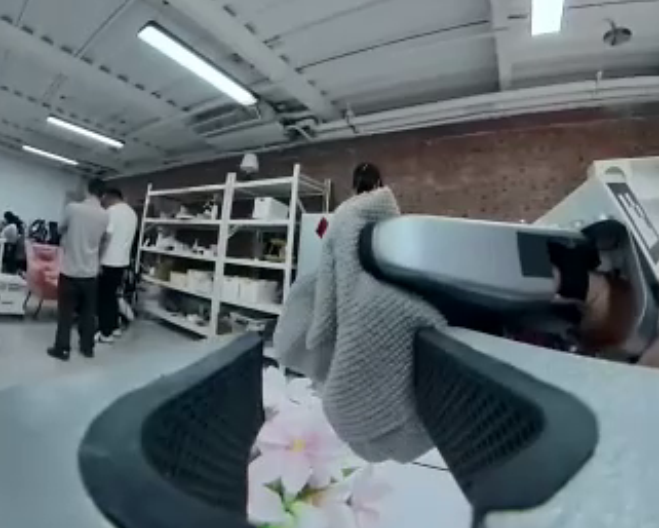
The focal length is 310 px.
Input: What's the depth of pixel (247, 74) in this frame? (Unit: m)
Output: 2.86 metres
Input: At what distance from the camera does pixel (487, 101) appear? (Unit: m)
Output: 2.37 metres
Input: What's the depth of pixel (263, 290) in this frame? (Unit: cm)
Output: 333 centimetres
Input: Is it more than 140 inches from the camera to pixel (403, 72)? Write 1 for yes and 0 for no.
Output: 0
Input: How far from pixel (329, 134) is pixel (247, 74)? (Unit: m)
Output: 1.16 metres
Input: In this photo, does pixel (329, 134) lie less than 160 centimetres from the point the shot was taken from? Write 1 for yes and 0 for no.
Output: 0
